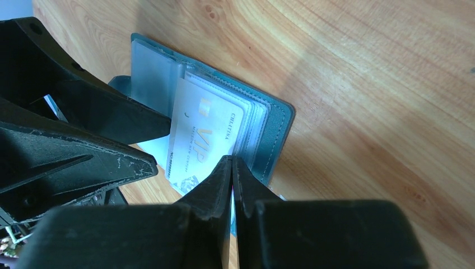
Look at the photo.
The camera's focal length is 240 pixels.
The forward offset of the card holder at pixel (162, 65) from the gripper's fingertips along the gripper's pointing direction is 7.0 cm.
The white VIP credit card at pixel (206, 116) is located 3.1 cm from the end effector's fingertips.
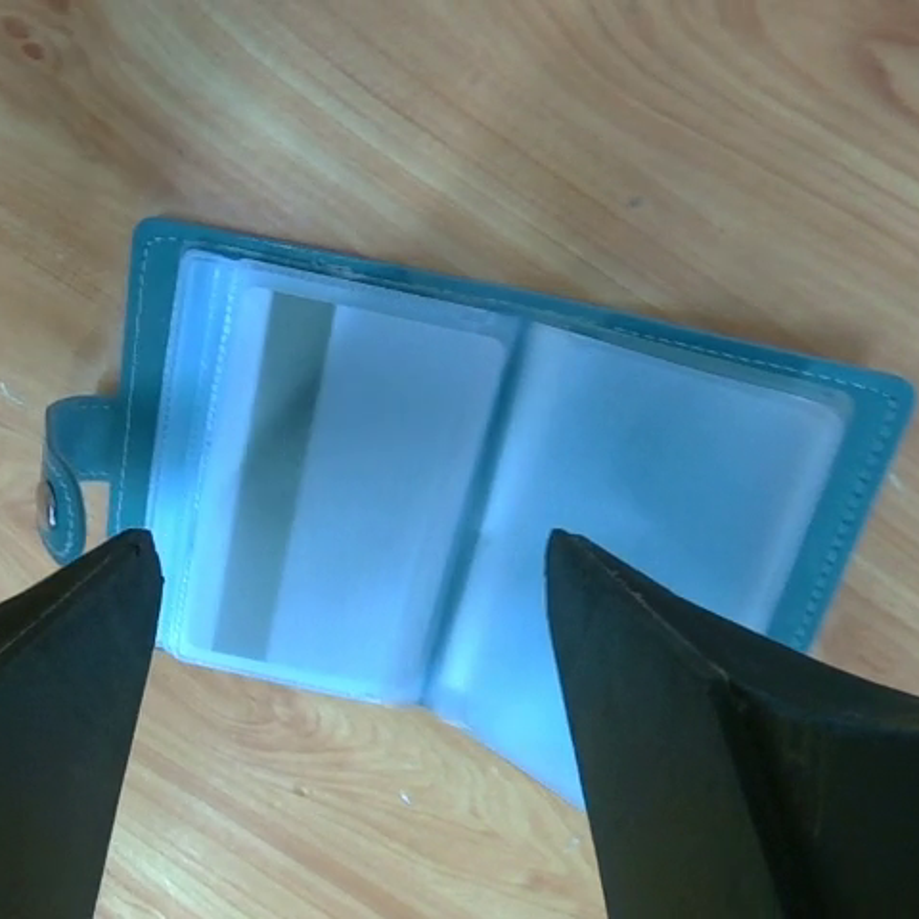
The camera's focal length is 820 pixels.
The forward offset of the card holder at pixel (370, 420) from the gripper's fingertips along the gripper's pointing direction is 3.4 cm.
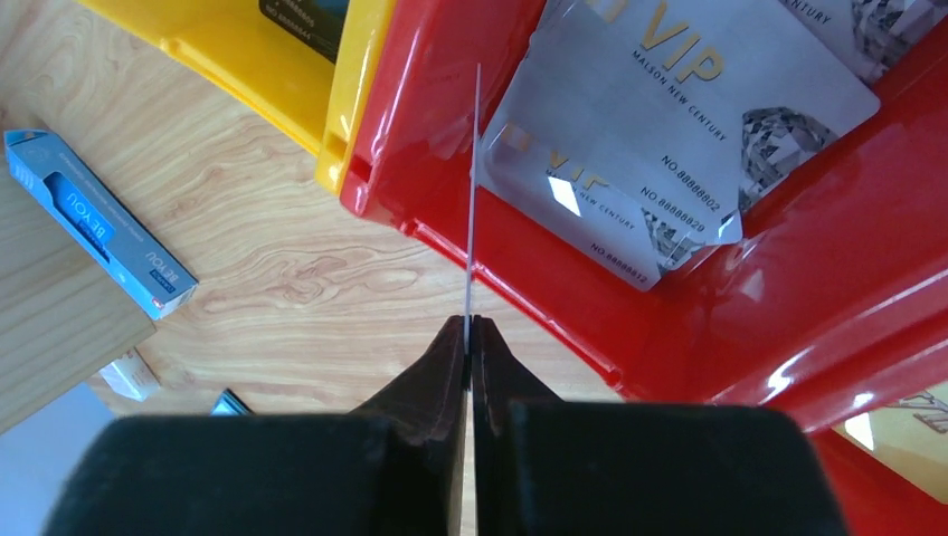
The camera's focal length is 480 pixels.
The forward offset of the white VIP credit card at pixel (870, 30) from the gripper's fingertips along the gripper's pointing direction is 4.3 cm.
